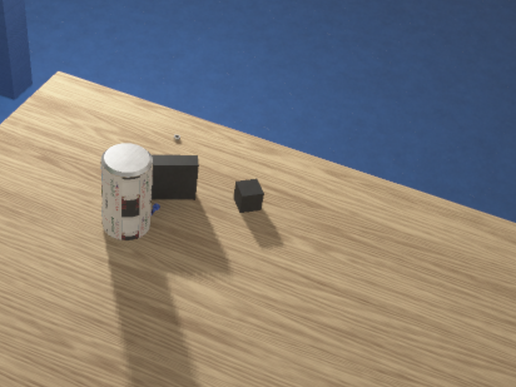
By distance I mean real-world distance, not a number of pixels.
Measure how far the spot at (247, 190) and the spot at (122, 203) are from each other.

194 mm

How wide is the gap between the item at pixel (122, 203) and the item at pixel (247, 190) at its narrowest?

131 mm

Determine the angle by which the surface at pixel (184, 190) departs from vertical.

0 degrees

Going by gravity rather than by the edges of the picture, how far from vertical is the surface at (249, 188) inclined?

89 degrees

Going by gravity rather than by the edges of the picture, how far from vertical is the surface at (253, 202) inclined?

0 degrees

